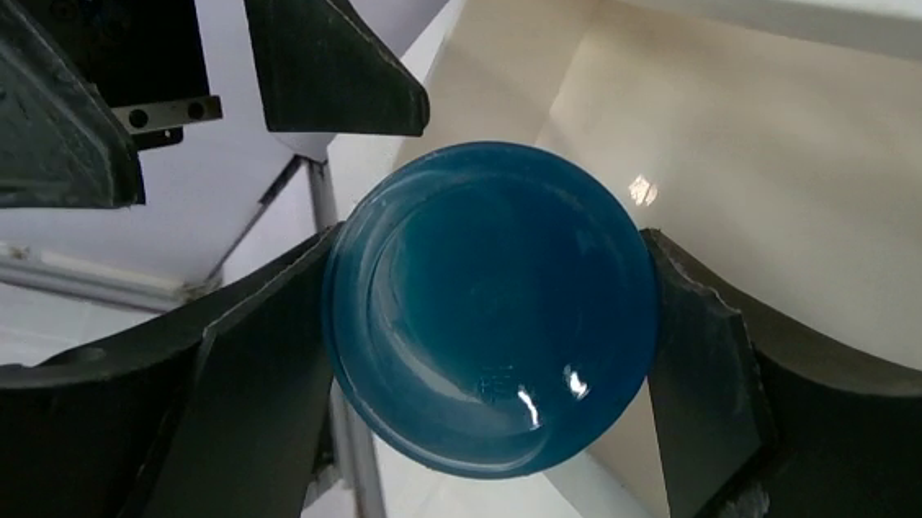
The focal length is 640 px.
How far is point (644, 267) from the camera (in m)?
0.119
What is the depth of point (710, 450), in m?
0.089
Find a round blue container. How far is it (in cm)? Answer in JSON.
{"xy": [492, 283], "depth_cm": 11.8}
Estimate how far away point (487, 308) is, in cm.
11.8
